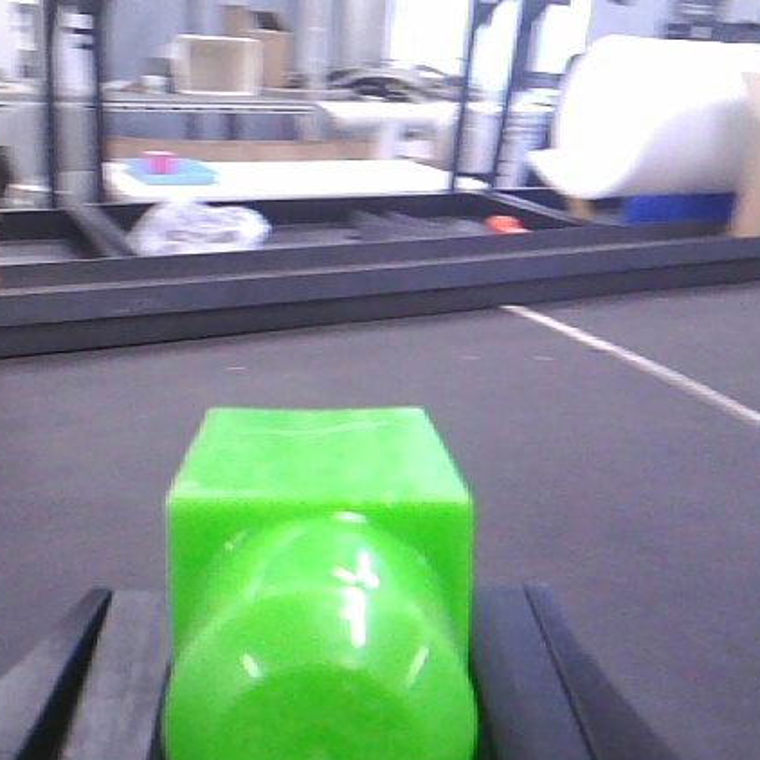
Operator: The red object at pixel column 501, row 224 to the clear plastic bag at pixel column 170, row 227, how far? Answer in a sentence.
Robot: The straight-line distance between the red object at pixel column 501, row 224 and the clear plastic bag at pixel column 170, row 227 is 80.1 centimetres.
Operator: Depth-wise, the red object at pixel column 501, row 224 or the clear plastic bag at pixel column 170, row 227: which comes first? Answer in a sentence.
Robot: Of the red object at pixel column 501, row 224 and the clear plastic bag at pixel column 170, row 227, the lower depth value goes to the clear plastic bag.
